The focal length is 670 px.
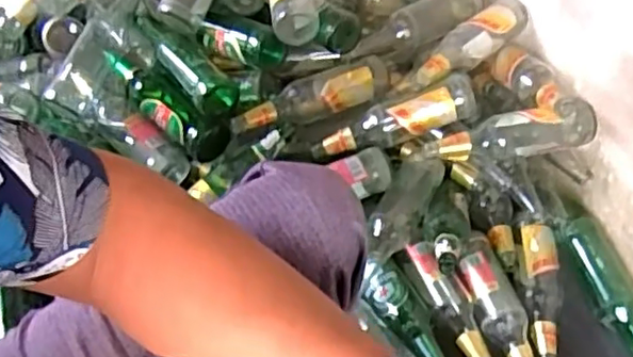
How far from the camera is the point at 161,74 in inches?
41.19

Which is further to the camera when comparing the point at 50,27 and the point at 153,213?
the point at 50,27

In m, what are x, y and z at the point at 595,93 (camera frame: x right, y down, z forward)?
(0.414, -0.125, 0.978)

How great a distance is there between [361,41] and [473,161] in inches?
10.61

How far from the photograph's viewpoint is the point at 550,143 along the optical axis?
3.323 ft

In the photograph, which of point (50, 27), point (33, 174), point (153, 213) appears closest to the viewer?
point (33, 174)

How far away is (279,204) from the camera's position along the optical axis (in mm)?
476

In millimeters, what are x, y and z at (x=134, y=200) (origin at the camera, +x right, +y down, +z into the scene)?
(-105, 13, 390)

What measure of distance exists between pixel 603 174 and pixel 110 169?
2.671ft

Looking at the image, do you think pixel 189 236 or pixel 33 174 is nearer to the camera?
pixel 33 174

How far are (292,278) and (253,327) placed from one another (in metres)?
0.041

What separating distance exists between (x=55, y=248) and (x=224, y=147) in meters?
0.698

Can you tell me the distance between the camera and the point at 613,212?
100.2 centimetres

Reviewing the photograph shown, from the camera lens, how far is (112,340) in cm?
45.0

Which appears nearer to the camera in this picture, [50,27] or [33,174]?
[33,174]

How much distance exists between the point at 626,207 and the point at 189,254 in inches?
31.27

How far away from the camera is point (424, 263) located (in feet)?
3.299

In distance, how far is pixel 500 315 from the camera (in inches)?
37.77

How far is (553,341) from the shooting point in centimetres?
94.1

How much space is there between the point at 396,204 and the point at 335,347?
0.656m

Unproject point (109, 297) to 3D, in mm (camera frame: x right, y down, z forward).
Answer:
(-120, 70, 389)

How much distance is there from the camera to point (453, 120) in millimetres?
1012

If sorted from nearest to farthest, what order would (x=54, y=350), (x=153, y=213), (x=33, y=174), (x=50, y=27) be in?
(x=33, y=174) → (x=153, y=213) → (x=54, y=350) → (x=50, y=27)
